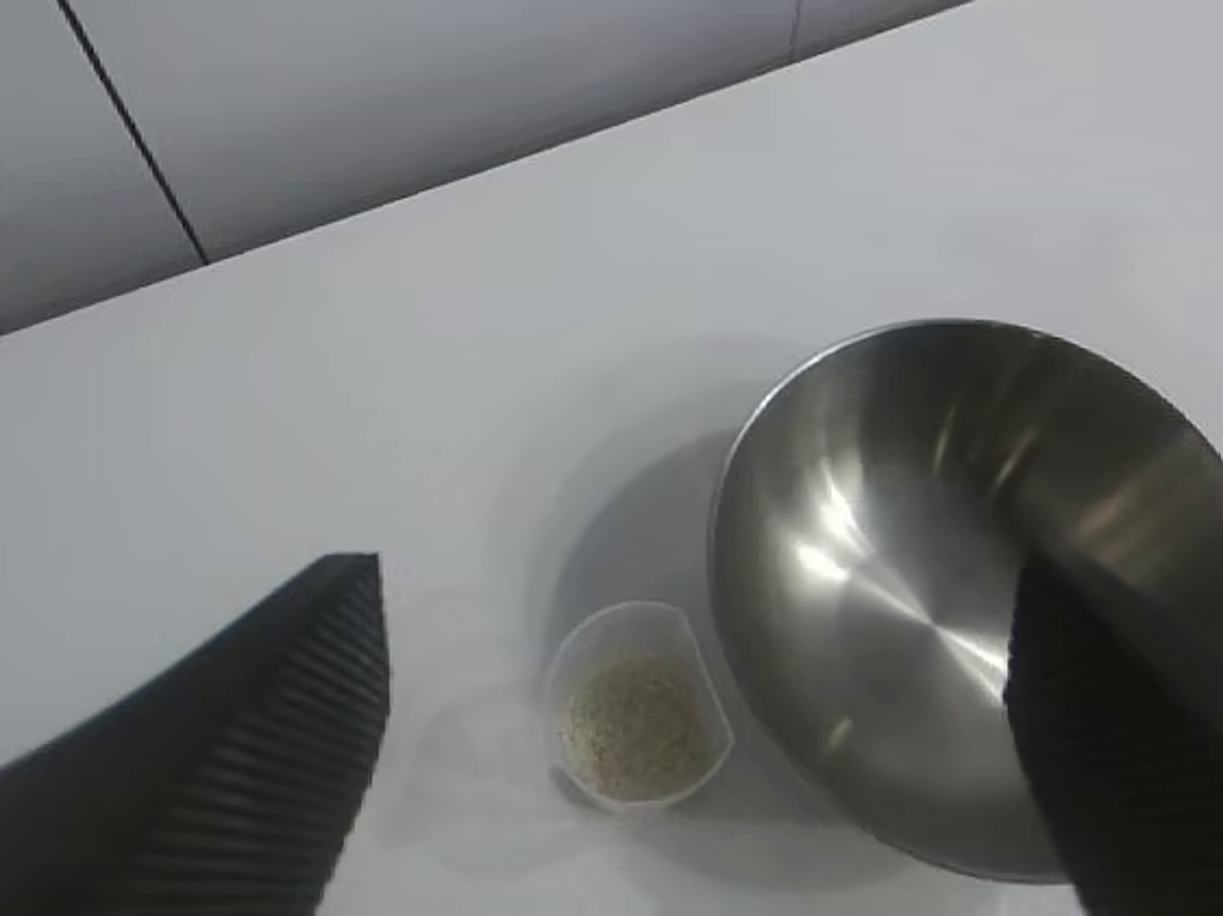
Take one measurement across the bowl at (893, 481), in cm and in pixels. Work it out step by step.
Physical size ≈ 19.7 cm
Opposite edges: (791, 755), (1163, 399)
Size in pixels = √((1163 − 791)² + (755 − 399)²) = 515 px
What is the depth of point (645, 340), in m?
0.564
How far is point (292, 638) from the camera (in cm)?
9.7
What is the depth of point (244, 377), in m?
0.532
